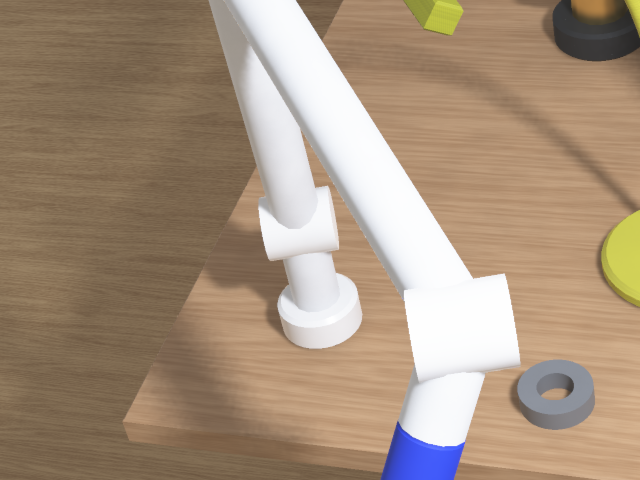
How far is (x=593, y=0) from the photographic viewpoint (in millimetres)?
1774

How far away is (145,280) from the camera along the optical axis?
305.0 cm

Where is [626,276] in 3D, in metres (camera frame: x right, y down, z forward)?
(0.277, 0.033, 1.516)

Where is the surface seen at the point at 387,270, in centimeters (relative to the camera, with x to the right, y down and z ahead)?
(4.2, 1.9, 104.8)

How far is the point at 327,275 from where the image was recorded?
59.40 inches

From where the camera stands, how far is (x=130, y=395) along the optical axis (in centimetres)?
282.9

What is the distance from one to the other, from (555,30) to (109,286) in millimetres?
1428

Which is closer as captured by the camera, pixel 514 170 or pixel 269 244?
pixel 269 244

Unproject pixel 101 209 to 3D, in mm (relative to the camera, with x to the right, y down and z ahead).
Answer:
(-422, -59, 3235)

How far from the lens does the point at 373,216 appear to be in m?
1.056

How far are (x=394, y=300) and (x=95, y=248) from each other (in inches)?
64.94

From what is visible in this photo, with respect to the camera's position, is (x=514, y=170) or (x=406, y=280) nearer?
(x=406, y=280)

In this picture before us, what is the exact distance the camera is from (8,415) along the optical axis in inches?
112.01

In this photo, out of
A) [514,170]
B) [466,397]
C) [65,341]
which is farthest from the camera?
[65,341]

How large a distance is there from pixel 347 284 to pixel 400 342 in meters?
0.074

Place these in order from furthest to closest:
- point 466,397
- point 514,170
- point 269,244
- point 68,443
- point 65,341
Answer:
point 65,341, point 68,443, point 514,170, point 269,244, point 466,397

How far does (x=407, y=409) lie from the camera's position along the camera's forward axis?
1030 millimetres

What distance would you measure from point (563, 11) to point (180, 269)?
1372 mm

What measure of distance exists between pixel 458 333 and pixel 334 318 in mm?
533

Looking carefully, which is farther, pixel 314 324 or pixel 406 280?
pixel 314 324

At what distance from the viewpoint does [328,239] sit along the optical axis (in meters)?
1.464

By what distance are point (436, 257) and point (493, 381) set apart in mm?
466

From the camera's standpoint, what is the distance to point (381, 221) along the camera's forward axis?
3.446 feet
